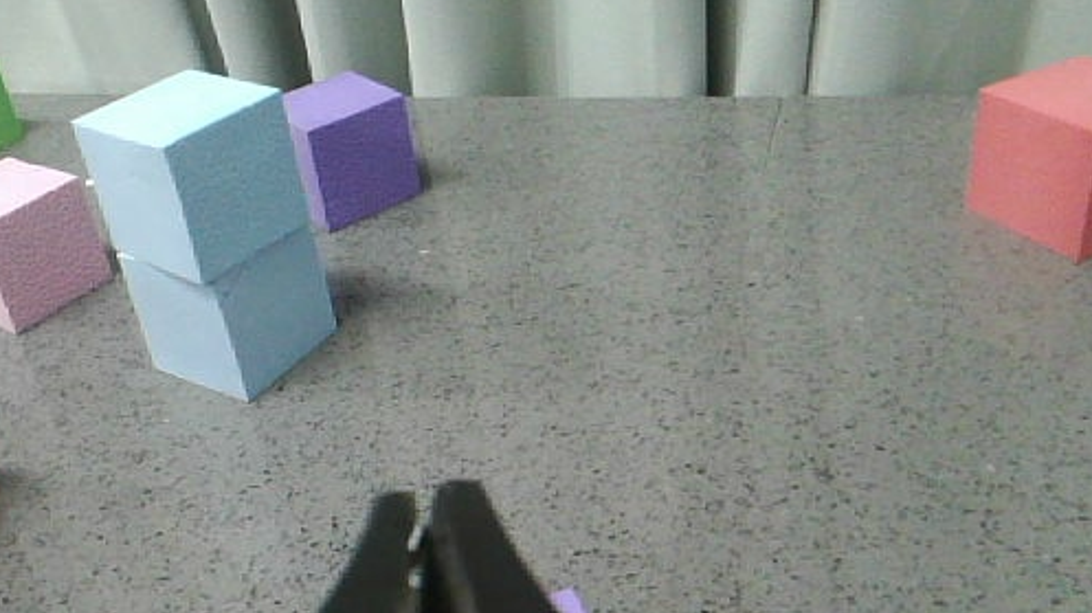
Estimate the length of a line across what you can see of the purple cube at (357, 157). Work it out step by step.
Actual size ≈ 7.9 cm
Edge pixels: (338, 76), (370, 213)
Size in the image = √((370 − 338)² + (213 − 76)²) = 141 px
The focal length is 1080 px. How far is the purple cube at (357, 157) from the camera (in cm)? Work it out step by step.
Distance from the camera = focal length × actual size ÷ size in the image = 1080 × 7.9 ÷ 141 = 60.5 cm
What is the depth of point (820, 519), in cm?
35.6
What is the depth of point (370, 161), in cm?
57.3
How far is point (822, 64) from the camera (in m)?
0.631
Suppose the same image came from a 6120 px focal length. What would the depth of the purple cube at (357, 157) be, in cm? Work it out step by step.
Distance from the camera = focal length × actual size ÷ size in the image = 6120 × 7.9 ÷ 141 = 342.9 cm
